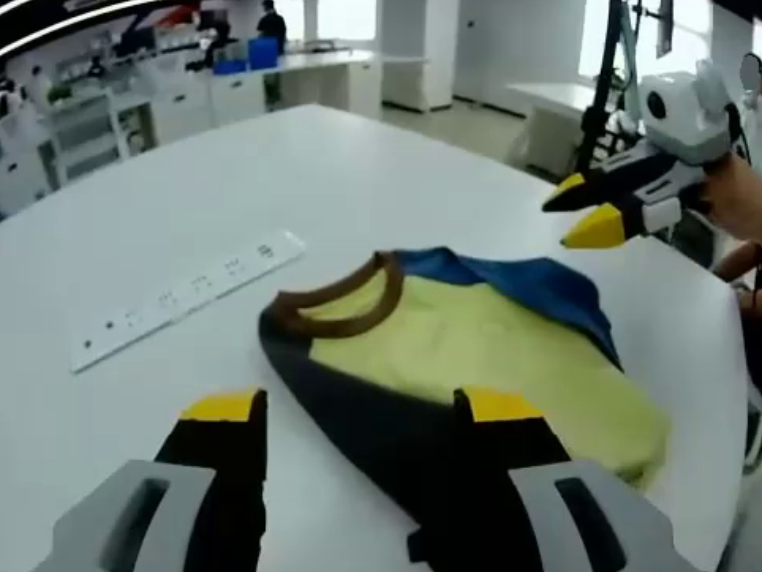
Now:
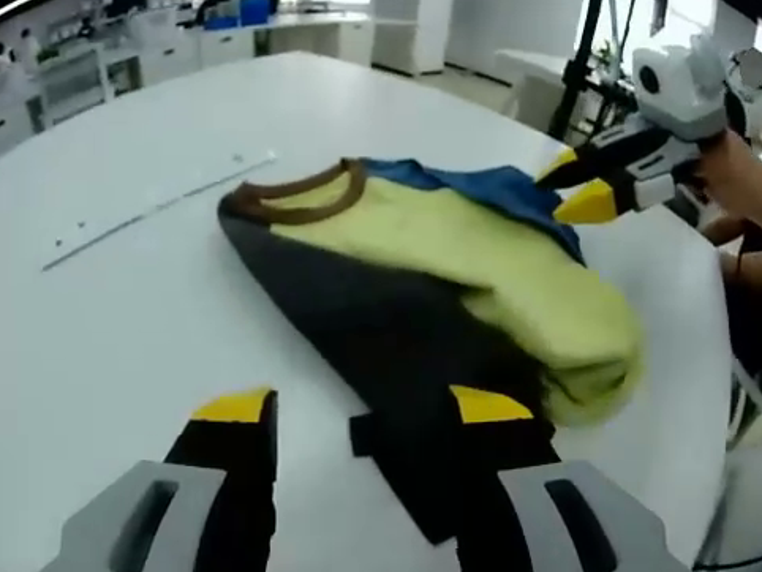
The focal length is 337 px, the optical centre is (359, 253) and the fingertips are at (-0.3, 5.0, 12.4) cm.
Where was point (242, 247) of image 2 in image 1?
[291, 381]
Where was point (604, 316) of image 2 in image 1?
[634, 425]
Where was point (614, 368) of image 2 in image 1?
[637, 469]
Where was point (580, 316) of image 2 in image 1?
[612, 426]
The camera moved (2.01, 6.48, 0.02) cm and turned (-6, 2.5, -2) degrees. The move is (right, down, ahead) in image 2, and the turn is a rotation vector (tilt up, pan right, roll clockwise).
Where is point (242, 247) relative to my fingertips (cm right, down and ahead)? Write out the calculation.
Same point in image 1: (291, 381)
Lens distortion: too large to triangulate
Estimated depth ≈ 21.5 cm
Right of the camera ≈ -7.8 cm
Down from the camera ≈ -0.4 cm
From the fingertips = (right, down, depth) - fingertips = (-7.8, -0.4, 21.5) - (-0.3, 5.0, 12.4) = (-7.5, -5.4, 9.1) cm
If I closed now, would that point be between the fingertips? no
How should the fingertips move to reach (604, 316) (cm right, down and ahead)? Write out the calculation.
Same point in image 1: (634, 425)
Lens distortion: too large to triangulate
Estimated depth ≈ 16.4 cm
Right of the camera ≈ 15.0 cm
Down from the camera ≈ 3.9 cm
From the fingertips = (right, down, depth) - fingertips = (15.0, 3.9, 16.4) - (-0.3, 5.0, 12.4) = (15.3, -1.1, 4.0) cm
If I closed now, would that point be between the fingertips? no
